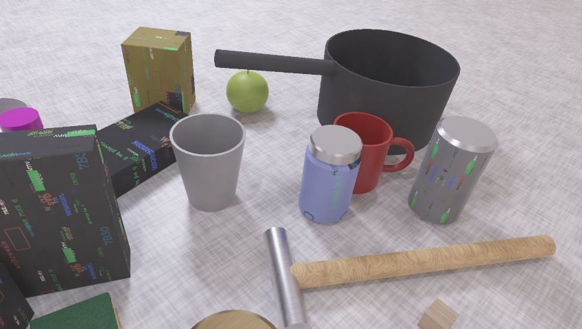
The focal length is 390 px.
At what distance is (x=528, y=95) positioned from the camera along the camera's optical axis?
2.540 feet

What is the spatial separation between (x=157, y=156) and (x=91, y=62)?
1.150ft

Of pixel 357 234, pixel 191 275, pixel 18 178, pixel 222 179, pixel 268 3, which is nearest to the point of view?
pixel 18 178

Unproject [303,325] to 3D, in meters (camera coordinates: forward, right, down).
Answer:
(0.343, 0.011, 0.142)

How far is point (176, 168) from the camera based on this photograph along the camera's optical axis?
51.5cm

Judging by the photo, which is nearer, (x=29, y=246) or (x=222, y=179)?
(x=29, y=246)

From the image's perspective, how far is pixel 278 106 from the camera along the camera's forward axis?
65.7cm

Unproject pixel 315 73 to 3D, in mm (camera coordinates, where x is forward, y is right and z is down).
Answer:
(536, 34, -125)

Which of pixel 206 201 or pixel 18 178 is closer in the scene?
pixel 18 178

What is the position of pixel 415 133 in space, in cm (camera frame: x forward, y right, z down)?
(56.2, 18.0, -4.5)

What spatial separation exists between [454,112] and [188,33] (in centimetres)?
47.2

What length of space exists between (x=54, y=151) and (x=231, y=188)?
20.2 cm

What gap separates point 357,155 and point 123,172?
0.886 feet

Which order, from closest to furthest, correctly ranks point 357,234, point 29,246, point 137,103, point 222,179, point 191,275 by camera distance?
point 29,246 < point 191,275 < point 222,179 < point 357,234 < point 137,103

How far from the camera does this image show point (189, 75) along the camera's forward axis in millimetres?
593

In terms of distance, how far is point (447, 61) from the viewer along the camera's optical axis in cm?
60.6

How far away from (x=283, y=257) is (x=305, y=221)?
0.08m

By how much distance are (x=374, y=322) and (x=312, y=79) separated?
48.8cm

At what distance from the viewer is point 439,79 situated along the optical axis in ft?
2.06

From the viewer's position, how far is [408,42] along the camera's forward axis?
0.66 meters

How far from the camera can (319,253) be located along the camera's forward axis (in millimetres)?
430

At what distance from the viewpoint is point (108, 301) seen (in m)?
0.34
